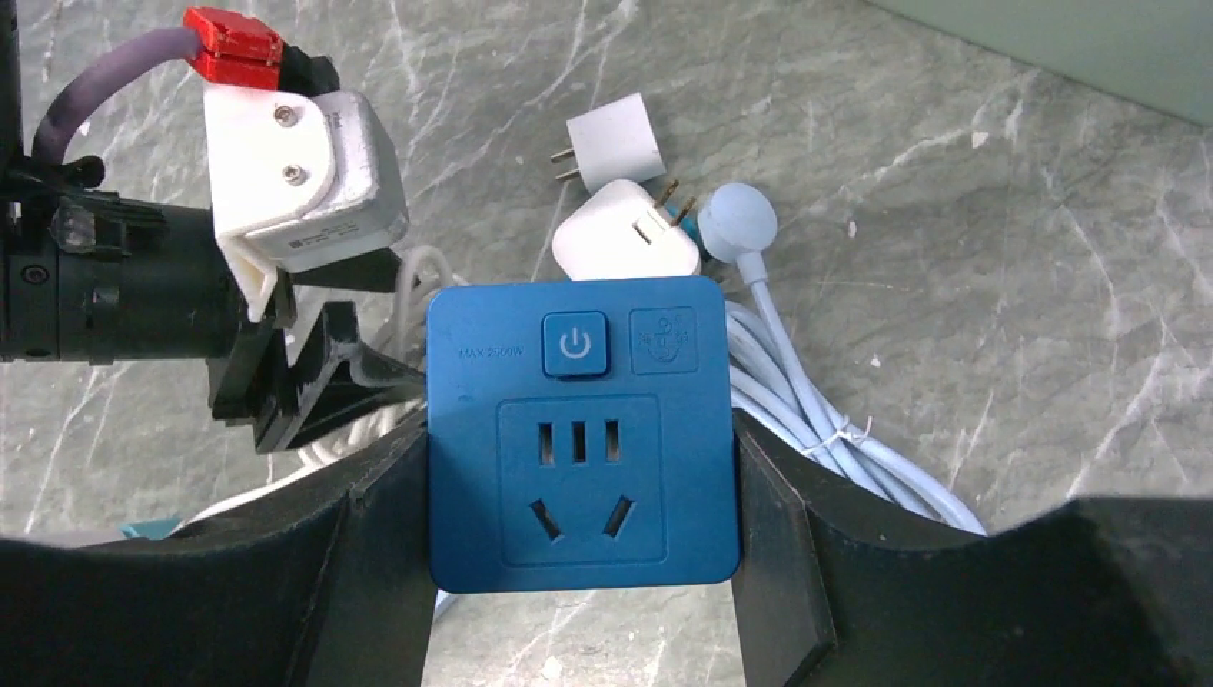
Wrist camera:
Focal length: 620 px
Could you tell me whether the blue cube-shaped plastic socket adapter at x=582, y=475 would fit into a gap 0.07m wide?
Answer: Yes.
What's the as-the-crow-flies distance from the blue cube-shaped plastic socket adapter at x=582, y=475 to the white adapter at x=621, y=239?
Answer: The segment joining the blue cube-shaped plastic socket adapter at x=582, y=475 and the white adapter at x=621, y=239 has a length of 0.201m.
